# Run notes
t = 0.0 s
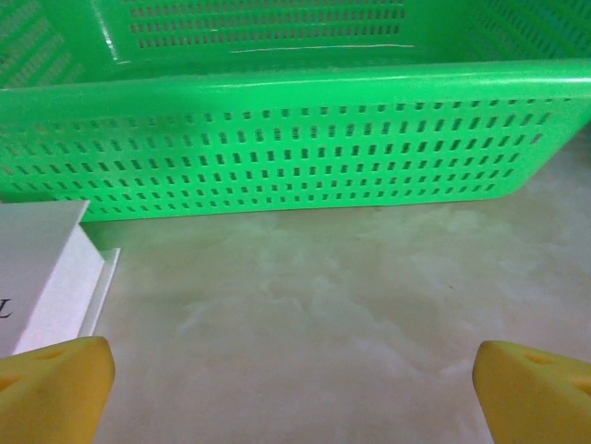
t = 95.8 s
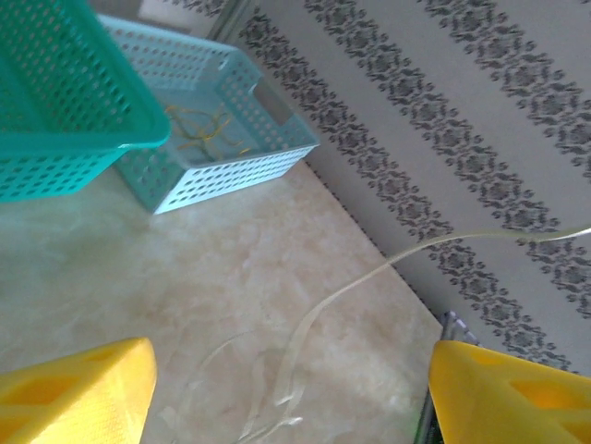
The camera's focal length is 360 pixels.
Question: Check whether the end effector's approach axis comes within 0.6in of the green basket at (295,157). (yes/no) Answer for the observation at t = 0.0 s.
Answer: No.

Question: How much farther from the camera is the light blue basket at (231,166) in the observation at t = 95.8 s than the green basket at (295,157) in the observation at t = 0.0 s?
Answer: 8.8in.

